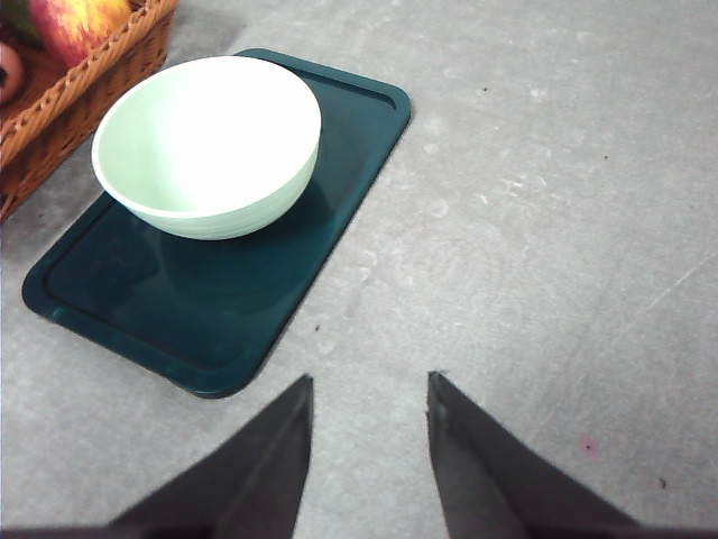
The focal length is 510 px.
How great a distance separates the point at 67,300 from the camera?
30.9cm

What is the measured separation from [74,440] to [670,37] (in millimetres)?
528

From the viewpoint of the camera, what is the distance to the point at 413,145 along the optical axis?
0.375 m

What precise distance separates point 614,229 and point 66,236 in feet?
1.168

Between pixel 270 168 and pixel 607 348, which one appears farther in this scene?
pixel 270 168

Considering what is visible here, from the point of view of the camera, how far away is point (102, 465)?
262 mm

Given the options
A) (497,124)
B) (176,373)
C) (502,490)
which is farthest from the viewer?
(497,124)

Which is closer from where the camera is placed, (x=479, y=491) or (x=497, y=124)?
(x=479, y=491)

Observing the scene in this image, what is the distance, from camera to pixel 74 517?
9.83 inches

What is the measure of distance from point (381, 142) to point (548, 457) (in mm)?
231

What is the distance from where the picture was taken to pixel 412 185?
355mm

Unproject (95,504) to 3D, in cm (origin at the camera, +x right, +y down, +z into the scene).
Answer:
(-13.5, 11.7, 25.3)

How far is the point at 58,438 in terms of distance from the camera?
0.886 feet

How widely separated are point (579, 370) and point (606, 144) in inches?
7.06

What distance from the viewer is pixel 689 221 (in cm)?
33.2

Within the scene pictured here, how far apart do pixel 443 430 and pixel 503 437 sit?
1.3cm

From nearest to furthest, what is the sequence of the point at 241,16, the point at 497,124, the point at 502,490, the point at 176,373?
the point at 502,490 < the point at 176,373 < the point at 497,124 < the point at 241,16

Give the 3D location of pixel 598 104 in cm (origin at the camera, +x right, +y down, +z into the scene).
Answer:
(17.6, -12.5, 39.1)

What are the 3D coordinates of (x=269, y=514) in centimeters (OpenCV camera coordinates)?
(-1.7, 4.2, 8.6)

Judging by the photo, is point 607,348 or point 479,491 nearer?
point 479,491

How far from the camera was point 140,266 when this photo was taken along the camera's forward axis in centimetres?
32.2

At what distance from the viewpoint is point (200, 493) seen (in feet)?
0.244

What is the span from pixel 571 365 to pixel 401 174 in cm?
16.9
